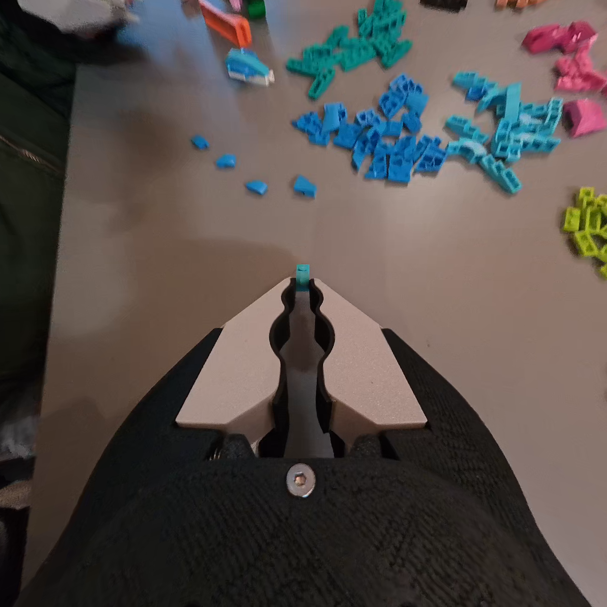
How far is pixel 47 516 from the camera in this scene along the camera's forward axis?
0.145 metres

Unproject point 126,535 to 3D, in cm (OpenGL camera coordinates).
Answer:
(-3.0, -3.9, -4.3)

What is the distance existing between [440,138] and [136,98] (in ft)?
0.883

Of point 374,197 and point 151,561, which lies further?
point 374,197

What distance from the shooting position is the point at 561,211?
17.1 centimetres

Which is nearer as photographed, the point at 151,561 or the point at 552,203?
the point at 151,561

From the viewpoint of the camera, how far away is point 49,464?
15.3 cm

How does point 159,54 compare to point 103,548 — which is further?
point 159,54

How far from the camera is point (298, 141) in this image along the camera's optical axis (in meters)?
0.206

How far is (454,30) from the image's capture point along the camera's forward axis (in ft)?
0.739

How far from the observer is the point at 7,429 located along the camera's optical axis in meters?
0.278

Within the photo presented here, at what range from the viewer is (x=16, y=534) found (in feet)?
0.484

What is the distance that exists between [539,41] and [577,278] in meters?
0.204

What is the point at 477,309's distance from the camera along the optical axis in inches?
6.25

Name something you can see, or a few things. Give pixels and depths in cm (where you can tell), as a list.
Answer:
- grey table [427, 295]: 16.4 cm
- small teal brick [302, 274]

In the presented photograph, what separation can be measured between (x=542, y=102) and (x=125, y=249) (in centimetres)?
33.8

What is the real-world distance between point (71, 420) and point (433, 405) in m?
0.207

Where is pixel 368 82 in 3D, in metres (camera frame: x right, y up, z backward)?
(0.056, 0.189, -0.217)
